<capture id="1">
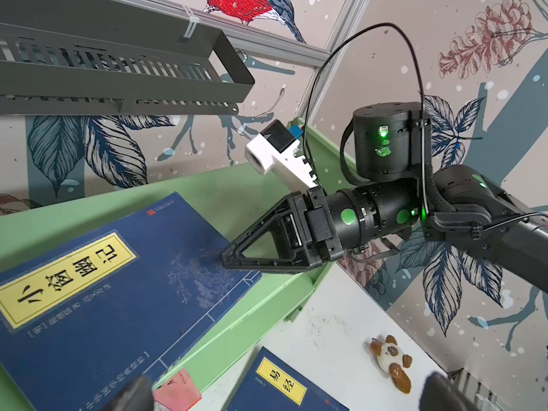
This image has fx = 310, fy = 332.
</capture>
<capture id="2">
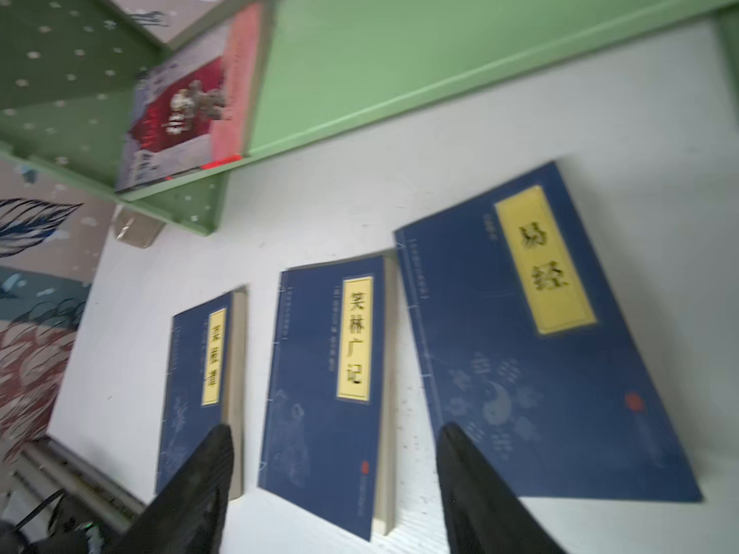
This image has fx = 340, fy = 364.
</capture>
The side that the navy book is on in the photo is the right.
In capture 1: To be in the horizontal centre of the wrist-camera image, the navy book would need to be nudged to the right.
